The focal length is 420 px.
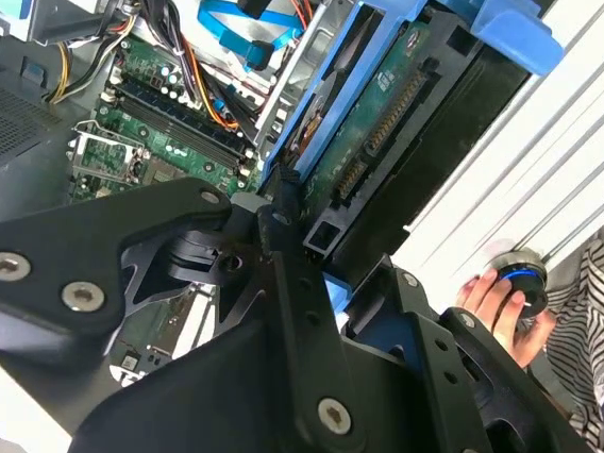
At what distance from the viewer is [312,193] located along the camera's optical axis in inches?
5.59

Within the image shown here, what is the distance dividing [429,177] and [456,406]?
61 millimetres

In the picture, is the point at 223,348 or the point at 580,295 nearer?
the point at 223,348

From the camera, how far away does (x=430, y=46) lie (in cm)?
10.7

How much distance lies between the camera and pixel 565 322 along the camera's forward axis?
2.476 feet

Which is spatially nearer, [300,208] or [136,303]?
[136,303]

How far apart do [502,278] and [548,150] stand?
0.490ft

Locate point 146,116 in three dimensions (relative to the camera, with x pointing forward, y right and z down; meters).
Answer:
(0.416, -0.155, -0.109)

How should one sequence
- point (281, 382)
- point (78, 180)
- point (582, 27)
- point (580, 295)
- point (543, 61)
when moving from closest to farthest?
point (281, 382) < point (543, 61) < point (582, 27) < point (78, 180) < point (580, 295)

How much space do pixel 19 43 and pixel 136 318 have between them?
11.78 inches

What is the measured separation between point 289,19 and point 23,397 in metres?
0.28

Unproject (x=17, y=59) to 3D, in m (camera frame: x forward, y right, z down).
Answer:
(0.410, -0.283, -0.166)

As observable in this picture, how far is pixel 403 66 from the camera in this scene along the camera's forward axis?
0.381ft

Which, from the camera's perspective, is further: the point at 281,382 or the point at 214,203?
the point at 214,203

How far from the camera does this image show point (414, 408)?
0.273 feet

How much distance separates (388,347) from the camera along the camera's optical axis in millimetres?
108

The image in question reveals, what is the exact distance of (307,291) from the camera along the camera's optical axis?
0.299 ft

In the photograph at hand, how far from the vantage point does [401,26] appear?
128mm

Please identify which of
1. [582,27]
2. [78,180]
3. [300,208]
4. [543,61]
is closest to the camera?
[543,61]

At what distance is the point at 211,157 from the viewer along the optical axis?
435mm

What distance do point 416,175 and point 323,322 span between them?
54 mm

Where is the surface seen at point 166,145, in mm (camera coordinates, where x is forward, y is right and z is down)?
(438, -142, -85)

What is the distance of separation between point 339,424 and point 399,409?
0.02m
